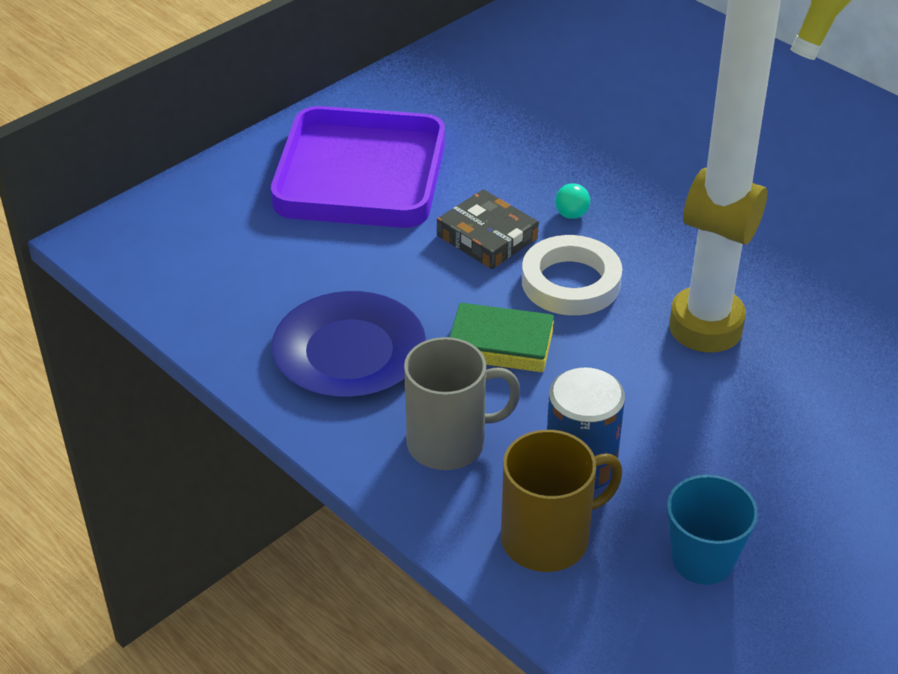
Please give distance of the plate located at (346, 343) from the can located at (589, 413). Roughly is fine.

around 34 centimeters

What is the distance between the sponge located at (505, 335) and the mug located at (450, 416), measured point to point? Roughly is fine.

around 19 centimeters

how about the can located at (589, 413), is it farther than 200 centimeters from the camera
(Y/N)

N

